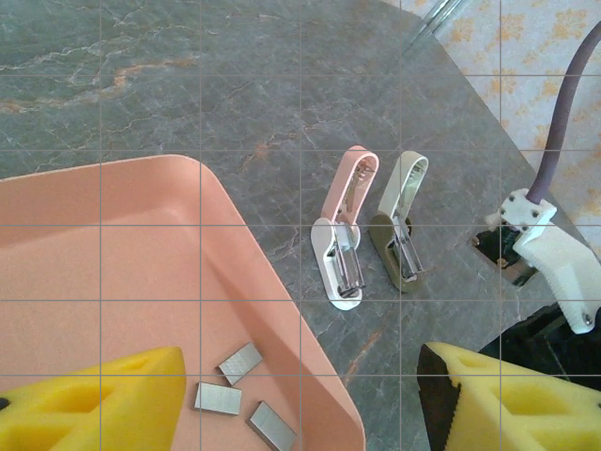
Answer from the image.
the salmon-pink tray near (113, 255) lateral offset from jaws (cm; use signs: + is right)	-10.1
